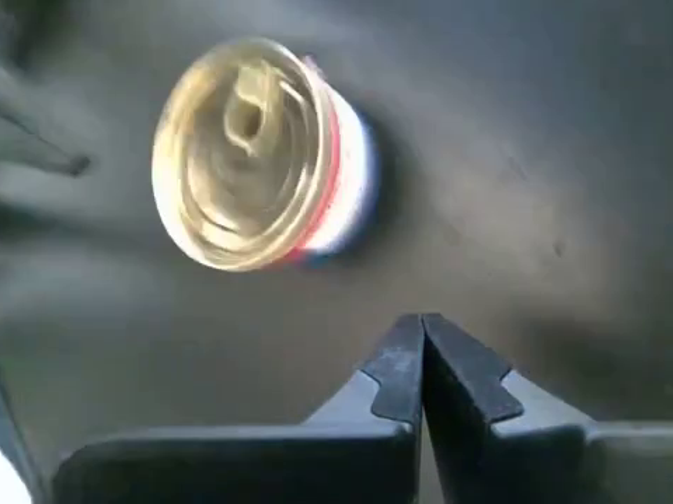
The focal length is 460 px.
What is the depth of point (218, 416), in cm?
24.7
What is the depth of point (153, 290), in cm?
28.5
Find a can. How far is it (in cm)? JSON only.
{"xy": [265, 174], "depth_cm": 17.6}
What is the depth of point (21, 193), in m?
0.39
